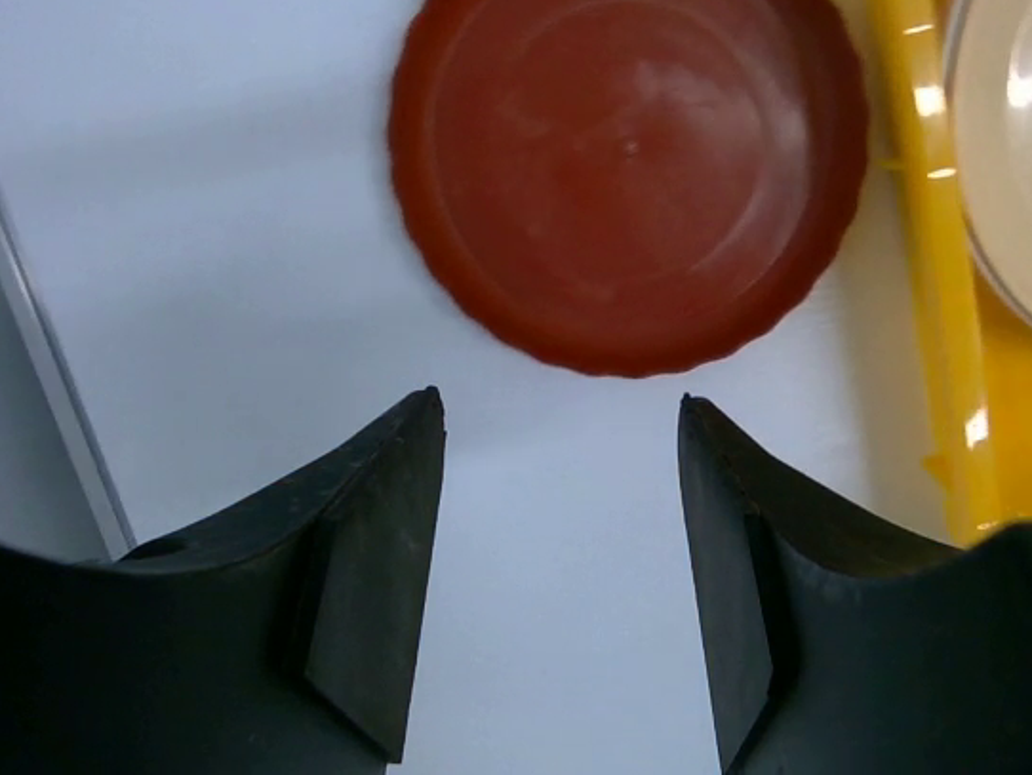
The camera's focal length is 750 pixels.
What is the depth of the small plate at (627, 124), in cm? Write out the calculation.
Physical span ≈ 17.4 cm
Edge pixels: (387, 130), (867, 130)
Span in the image = 867 − 387 = 480 px
Depth = focal length × physical span ÷ span in the image = 750 × 17.4 ÷ 480 = 27.2 cm
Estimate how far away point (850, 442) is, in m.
0.312
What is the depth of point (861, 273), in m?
0.296
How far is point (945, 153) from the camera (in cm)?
22.9
